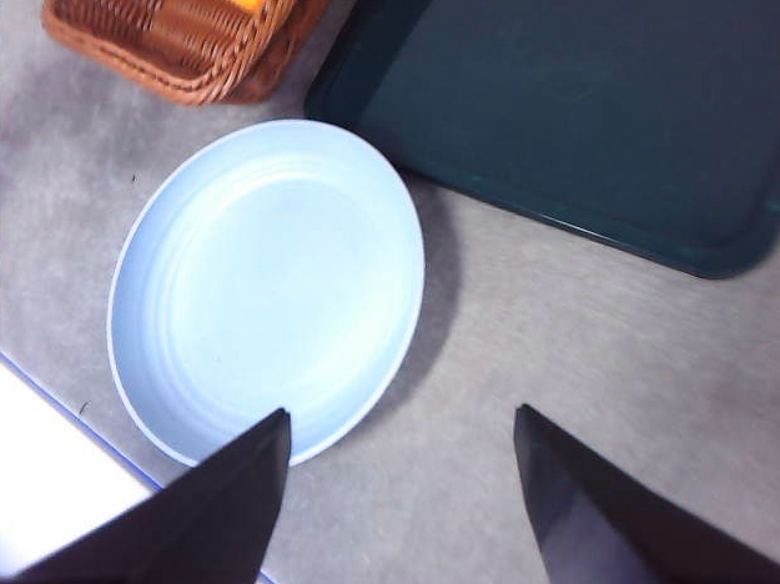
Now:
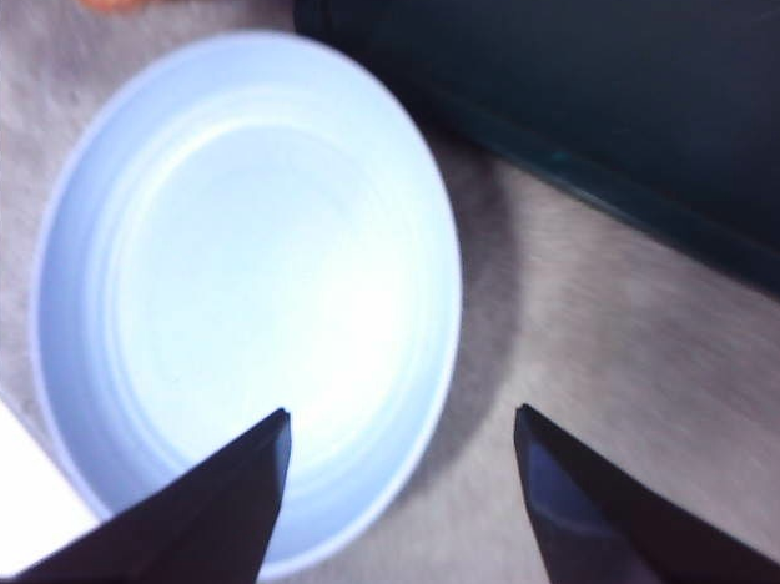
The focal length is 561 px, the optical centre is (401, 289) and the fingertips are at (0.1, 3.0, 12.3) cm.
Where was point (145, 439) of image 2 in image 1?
[193, 406]
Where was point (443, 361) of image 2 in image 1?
[411, 315]
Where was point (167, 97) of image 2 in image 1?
[217, 165]
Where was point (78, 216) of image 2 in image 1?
[143, 251]
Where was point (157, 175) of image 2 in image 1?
[204, 221]
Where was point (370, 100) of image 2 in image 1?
[363, 157]
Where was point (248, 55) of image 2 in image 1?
[279, 134]
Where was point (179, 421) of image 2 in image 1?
[219, 389]
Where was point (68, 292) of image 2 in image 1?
[133, 306]
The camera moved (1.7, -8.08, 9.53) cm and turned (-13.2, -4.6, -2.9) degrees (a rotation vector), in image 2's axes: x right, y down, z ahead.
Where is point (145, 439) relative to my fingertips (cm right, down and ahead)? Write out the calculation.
Match in image 1: (193, 406)
Lens distortion: small
Corrected for the turn = (193, 406) rotated by (13.2, 4.6, 2.9) degrees = (244, 265)
Parallax in y = 265 − 439 = -174 px
Pixels from centre = 265 − 289 = -24 px
Depth = (focal length × move down − pixels from centre × move ahead) ÷ parallax = (561 × (-8.08) − (-24) × 9.53) ÷ (-174) = (-4532.88 − (-228.72)) ÷ (-174) = -4304.16 ÷ (-174) = 24.7 cm
Right of the camera = (x − centre x) × depth ÷ focal length = (145 − 401) × 24.7 ÷ 561 = -11.3 cm
Down from the camera = (y − centre y) × depth ÷ focal length = (439 − 289) × 24.7 ÷ 561 = 6.6 cm
From the fingertips = (right, down, depth) − fingertips = (-11.3, 6.6, 24.7) − (0.1, 3.0, 12.3) = (-11.4, 3.6, 12.4) cm
Is that point where the fingertips would close? no
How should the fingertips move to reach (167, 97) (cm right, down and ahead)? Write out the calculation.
Match in image 1: (217, 165)
Lens distortion: small
Corrected for the turn = (217, 165) rotated by (13.2, 4.6, 2.9) degrees = (263, 15)
Parallax in x = 263 − 167 = 96 px
Pixels from centre = 263 − 401 = -138 px
Depth = (focal length × move right − pixels from centre × move ahead) ÷ parallax = (561 × 1.7 − (-138) × 9.53) ÷ 96 = (953.7 − (-1315.14)) ÷ 96 = 2268.84 ÷ 96 = 23.6 cm
Right of the camera = (x − centre x) × depth ÷ focal length = (167 − 401) × 23.6 ÷ 561 = -9.8 cm
Down from the camera = (y − centre y) × depth ÷ focal length = (97 − 289) × 23.6 ÷ 561 = -8.1 cm
From the fingertips = (right, down, depth) − fingertips = (-9.8, -8.1, 23.6) − (0.1, 3.0, 12.3) = (-9.9, -11.1, 11.3) cm
Is that point where the fingertips would close? no
